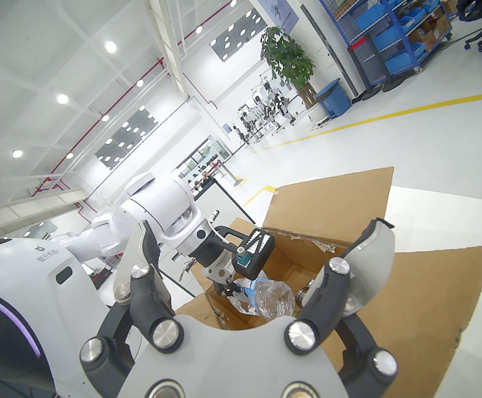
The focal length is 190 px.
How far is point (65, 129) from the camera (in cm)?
441.0
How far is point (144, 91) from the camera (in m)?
5.34
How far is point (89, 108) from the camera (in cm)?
465.6
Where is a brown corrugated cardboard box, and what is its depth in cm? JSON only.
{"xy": [308, 212], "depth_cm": 37.3}
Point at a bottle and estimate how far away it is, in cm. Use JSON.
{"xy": [270, 299], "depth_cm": 28.6}
